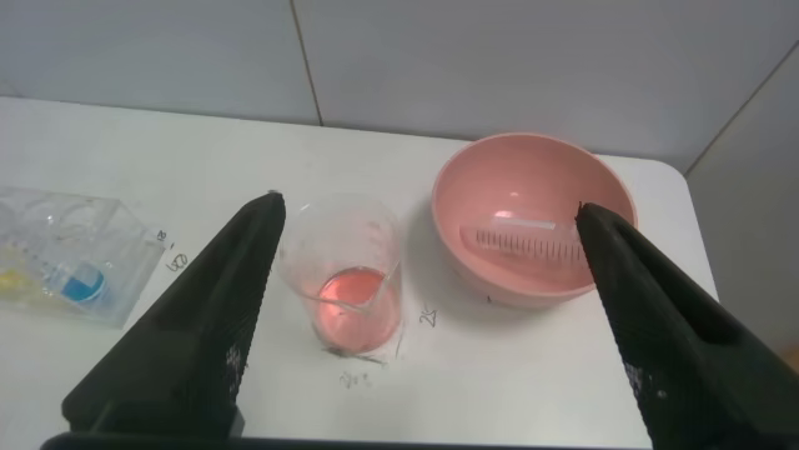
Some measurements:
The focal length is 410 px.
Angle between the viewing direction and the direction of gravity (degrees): 34
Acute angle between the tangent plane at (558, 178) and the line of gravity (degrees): 33
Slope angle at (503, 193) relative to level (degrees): 42
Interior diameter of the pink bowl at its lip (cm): 14.2
